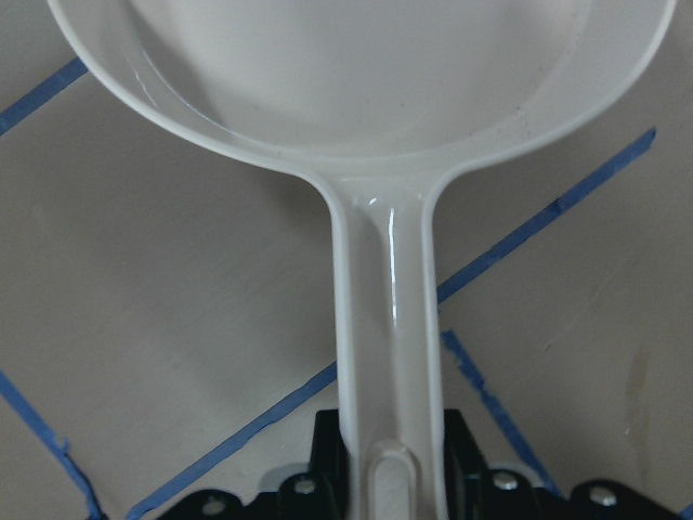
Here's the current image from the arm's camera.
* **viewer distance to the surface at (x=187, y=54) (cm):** 20.3
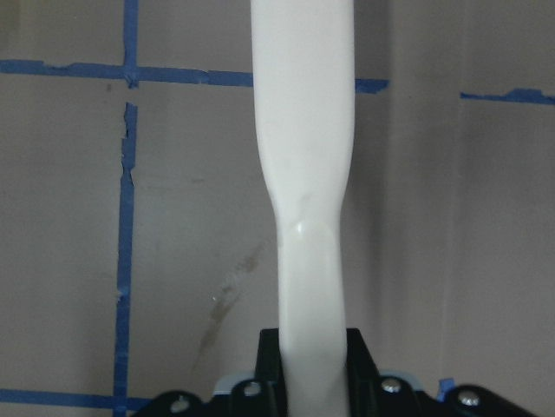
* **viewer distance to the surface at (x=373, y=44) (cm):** 28.5
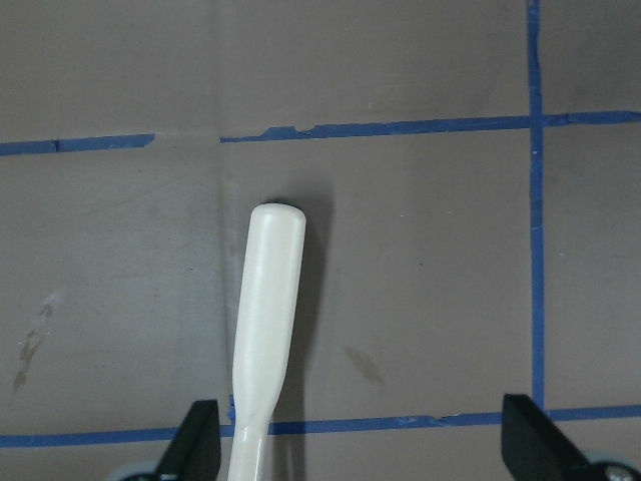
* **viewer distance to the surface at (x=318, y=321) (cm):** 36.9
